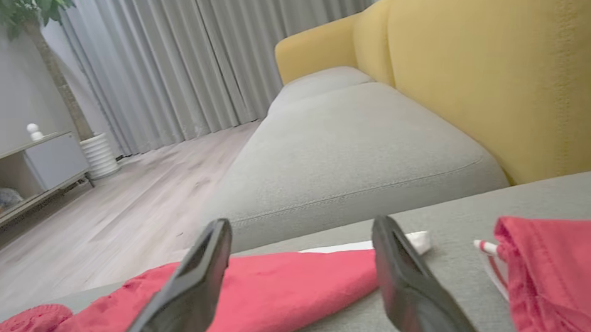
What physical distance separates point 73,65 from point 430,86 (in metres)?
3.690

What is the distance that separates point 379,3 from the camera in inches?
64.12

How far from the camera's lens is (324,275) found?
10.80 inches

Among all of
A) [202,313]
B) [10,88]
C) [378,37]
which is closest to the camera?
[202,313]

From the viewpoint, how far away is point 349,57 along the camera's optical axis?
265.0 cm

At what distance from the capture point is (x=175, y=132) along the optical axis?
12.307ft

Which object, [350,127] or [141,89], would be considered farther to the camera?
[141,89]

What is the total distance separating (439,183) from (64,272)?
154.6 centimetres

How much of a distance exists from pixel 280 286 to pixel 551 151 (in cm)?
45.2

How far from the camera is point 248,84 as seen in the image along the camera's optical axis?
11.726 feet

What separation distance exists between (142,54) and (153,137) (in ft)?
2.691

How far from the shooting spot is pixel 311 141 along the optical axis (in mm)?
803

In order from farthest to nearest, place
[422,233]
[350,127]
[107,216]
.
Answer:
1. [107,216]
2. [350,127]
3. [422,233]

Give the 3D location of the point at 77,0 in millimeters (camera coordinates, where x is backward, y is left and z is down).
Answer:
(-3414, 2043, -1554)

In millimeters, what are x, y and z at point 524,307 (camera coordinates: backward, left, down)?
(-188, -130, 80)

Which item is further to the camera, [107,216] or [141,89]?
[141,89]

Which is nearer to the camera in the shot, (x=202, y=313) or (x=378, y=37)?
(x=202, y=313)

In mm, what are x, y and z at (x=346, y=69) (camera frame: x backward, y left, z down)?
(-2310, -326, -613)

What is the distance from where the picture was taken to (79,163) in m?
2.739

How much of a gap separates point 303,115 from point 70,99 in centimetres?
275.3

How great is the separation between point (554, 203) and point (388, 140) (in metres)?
0.367

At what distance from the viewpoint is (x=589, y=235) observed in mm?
195

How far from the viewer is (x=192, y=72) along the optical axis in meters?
3.564
